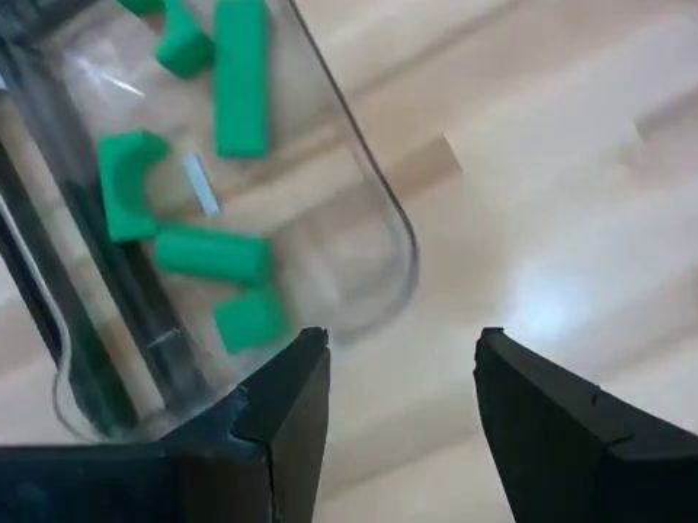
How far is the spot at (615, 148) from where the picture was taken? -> 10.3 inches.
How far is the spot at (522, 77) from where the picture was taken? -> 10.6 inches.
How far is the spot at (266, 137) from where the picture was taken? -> 11.0 inches.
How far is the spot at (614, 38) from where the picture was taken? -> 10.2 inches.
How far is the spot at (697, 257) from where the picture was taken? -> 10.1 inches.
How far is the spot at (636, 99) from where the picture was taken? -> 10.2 inches.
